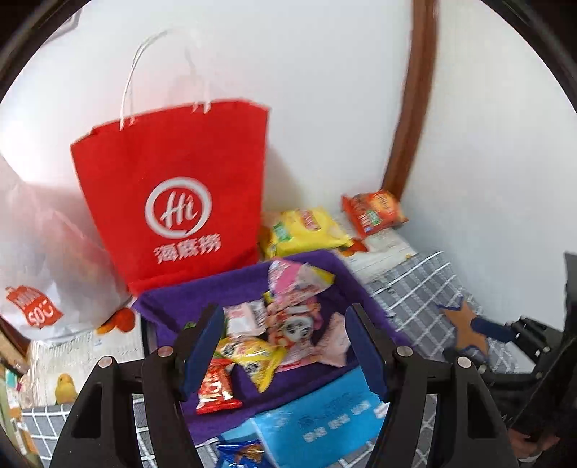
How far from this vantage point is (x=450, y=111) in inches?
14.42

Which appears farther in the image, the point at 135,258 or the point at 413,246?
the point at 413,246

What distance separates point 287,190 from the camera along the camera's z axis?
479mm

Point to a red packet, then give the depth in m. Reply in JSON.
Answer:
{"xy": [215, 387], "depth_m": 0.212}

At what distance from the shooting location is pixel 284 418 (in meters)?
0.171

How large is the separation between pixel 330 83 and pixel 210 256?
0.407 metres

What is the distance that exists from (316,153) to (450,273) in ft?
1.488

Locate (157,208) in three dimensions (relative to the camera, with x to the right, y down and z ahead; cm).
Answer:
(-15.2, -5.0, 23.1)

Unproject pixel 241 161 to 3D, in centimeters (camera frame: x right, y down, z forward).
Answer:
(-5.0, -10.4, 24.3)

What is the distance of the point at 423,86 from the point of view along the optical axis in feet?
1.259

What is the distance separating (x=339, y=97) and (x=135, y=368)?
52.2 centimetres

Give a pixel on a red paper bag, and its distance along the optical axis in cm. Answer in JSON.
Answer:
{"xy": [177, 201], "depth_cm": 23.9}

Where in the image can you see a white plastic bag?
(40,266)

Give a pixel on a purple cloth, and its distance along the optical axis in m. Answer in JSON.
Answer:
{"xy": [234, 284], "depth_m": 0.343}

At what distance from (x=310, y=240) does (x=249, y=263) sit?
126 millimetres

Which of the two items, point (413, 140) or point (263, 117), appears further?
point (413, 140)

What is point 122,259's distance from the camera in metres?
0.246

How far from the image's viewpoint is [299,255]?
385mm

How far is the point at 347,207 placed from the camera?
20.95 inches

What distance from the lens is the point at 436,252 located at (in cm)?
48.9
